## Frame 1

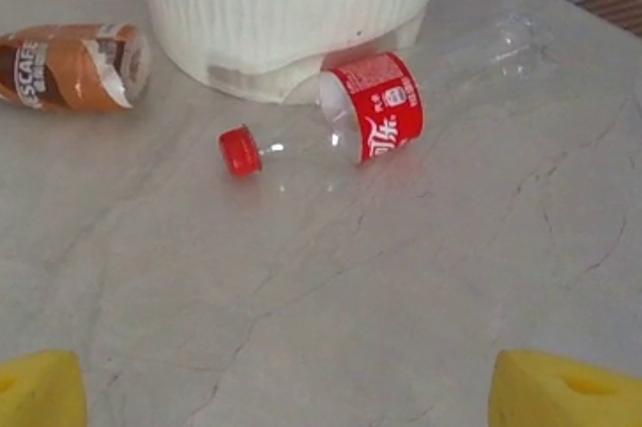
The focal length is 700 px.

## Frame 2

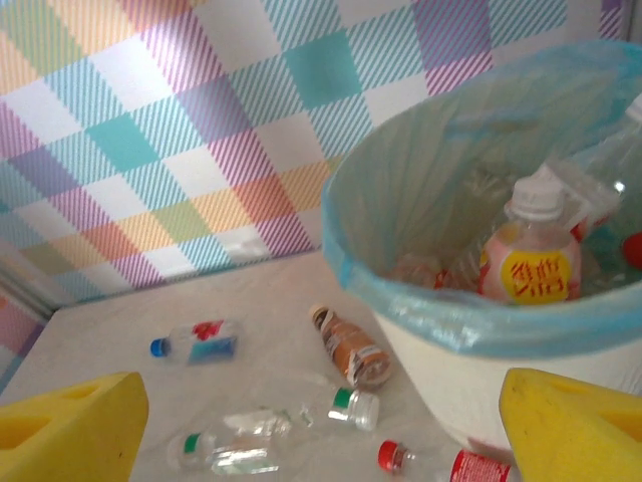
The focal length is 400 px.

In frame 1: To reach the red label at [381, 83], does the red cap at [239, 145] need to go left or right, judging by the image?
Right.
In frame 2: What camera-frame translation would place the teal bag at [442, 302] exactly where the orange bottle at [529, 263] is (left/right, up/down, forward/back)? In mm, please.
Right: 73 millimetres; up: 19 millimetres; forward: 46 millimetres.
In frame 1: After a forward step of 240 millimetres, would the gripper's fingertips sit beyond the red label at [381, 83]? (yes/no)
No.
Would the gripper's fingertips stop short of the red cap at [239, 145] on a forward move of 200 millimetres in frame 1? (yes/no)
Yes.
